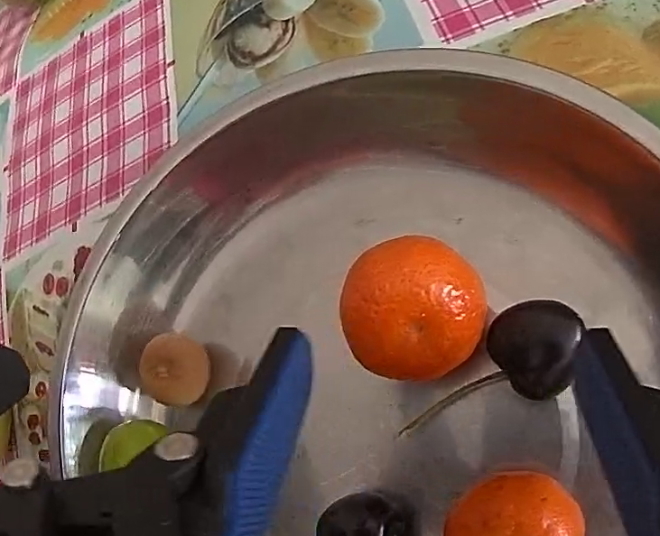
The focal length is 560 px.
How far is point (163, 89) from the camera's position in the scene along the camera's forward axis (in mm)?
246

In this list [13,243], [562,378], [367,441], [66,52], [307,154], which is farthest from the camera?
[66,52]

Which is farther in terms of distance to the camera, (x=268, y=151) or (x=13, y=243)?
(x=13, y=243)

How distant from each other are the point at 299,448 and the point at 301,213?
80mm

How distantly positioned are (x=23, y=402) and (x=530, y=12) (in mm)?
279

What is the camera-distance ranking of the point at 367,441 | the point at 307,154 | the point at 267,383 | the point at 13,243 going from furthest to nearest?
the point at 13,243 > the point at 307,154 > the point at 367,441 > the point at 267,383

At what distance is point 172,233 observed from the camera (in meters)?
0.194

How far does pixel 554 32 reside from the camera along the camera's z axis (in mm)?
177

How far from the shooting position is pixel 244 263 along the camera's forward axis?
198mm

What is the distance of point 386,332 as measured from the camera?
0.455 feet

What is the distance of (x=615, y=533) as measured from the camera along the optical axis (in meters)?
0.130

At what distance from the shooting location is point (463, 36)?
0.192 metres

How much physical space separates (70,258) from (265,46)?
13.0 centimetres

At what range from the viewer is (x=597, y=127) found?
134 millimetres

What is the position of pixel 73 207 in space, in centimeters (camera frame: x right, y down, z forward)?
(-12.5, -2.5, 24.6)

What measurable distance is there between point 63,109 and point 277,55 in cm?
13.6

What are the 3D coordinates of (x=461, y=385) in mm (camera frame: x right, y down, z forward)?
(38, 36, 160)

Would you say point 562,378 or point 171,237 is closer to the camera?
point 562,378

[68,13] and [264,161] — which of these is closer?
[264,161]

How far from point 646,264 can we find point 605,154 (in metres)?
0.034

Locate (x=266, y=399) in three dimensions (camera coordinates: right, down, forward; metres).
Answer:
(-0.012, 0.023, 0.097)

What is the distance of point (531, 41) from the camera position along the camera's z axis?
0.180 metres

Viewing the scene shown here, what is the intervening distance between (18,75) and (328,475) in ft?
1.009
